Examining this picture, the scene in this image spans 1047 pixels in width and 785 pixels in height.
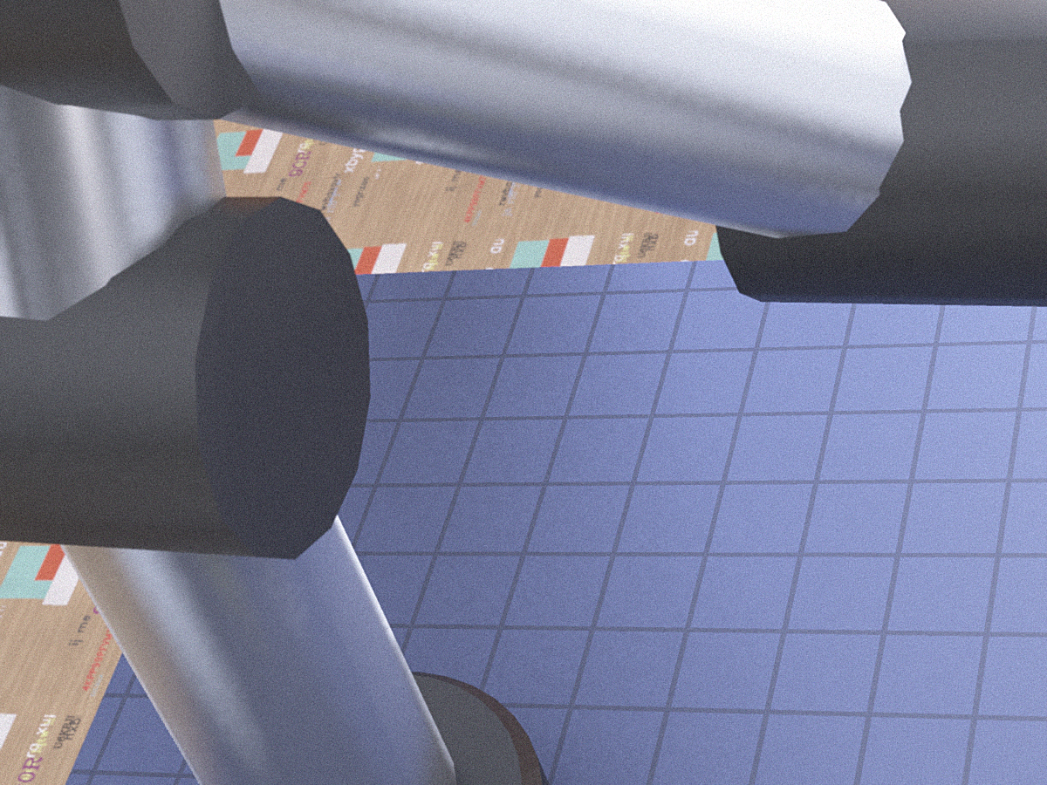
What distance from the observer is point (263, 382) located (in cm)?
48.4

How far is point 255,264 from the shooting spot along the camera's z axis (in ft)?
1.572

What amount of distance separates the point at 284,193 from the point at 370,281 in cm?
149.9

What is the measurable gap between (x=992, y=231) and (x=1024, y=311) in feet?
0.662

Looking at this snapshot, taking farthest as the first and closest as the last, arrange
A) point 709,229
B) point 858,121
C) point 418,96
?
1. point 709,229
2. point 858,121
3. point 418,96

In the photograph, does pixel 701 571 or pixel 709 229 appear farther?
pixel 709 229

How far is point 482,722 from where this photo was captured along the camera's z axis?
615mm

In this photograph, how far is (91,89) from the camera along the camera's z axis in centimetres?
45.3

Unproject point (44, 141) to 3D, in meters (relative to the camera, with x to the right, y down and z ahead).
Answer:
(-0.087, -0.046, 0.463)

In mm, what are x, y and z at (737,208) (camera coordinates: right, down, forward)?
(44, -38, 522)

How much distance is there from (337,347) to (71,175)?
7.1cm

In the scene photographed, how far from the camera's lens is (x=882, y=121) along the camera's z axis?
51.8cm

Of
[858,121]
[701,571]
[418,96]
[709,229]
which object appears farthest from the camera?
[709,229]

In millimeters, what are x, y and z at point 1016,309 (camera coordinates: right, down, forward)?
(139, -24, 718)

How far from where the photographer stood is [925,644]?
0.641m

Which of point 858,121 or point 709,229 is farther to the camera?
point 709,229

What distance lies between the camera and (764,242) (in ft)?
1.773

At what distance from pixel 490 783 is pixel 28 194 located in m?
0.204

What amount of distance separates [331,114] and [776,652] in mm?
229

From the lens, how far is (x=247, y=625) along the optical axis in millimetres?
523

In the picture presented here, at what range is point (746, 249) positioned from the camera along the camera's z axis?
54.3 centimetres

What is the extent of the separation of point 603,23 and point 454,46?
0.103 ft
